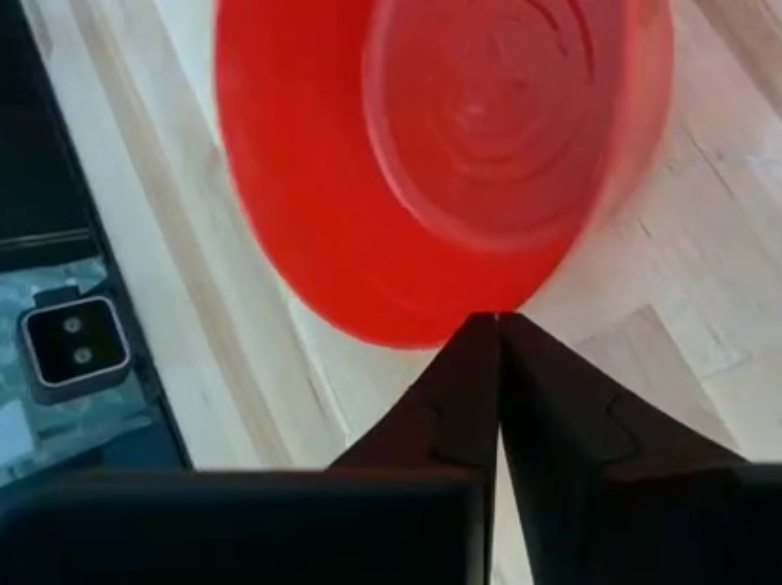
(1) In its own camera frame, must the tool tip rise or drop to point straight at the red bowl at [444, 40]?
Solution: up
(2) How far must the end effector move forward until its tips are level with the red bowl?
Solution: 7.6 centimeters
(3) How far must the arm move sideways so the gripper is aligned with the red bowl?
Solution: left: 1.2 centimeters
